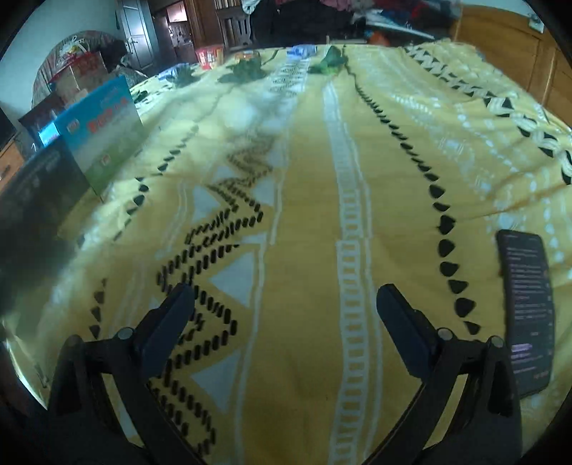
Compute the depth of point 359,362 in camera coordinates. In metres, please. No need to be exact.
Maybe 0.11 metres.
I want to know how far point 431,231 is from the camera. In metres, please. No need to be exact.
0.15 metres or so.
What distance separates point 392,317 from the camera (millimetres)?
86 millimetres, roughly.
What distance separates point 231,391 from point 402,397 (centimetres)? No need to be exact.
approx 11 centimetres
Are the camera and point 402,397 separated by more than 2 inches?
Yes.
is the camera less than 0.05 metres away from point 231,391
No.
